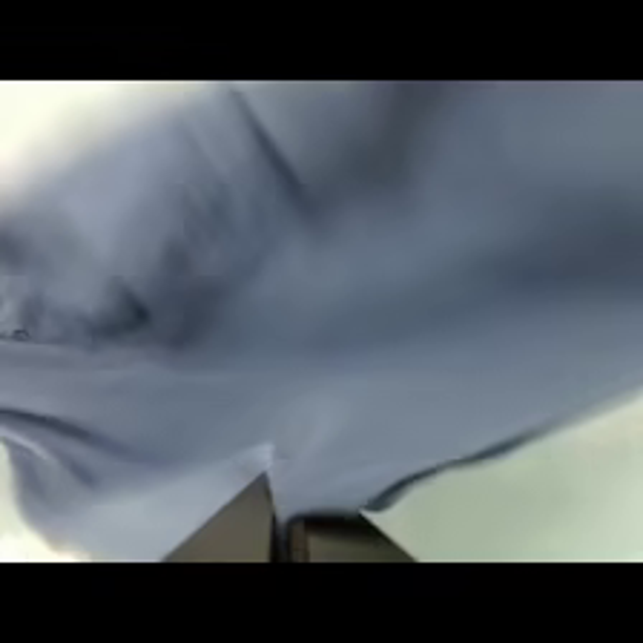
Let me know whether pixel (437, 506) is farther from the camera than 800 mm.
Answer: No
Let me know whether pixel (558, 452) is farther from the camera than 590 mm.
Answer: No
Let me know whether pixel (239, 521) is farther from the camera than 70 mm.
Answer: Yes
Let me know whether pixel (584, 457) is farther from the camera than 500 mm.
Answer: No
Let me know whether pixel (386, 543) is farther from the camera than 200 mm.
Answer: No
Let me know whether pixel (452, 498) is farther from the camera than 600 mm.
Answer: No
